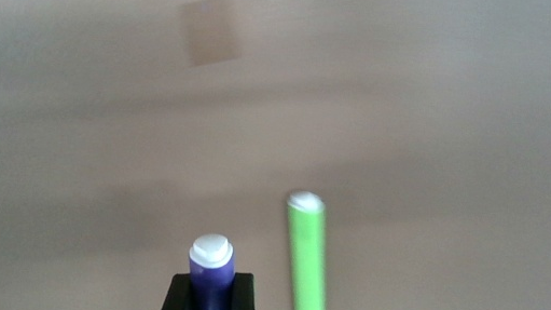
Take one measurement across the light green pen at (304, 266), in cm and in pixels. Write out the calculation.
Actual span ≈ 1.9 cm
Edges: (291, 266), (324, 266)
Span in pixels = 324 - 291 = 33 px
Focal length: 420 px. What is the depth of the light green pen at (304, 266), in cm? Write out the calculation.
Distance = focal length × actual span / span in pixels = 420 × 1.9 / 33 = 24.2 cm
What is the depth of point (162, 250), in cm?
23.1
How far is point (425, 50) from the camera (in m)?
0.206
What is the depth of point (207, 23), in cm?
19.5
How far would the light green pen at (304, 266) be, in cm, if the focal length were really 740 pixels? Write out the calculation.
Distance = focal length × actual span / span in pixels = 740 × 1.9 / 33 = 42.6 cm
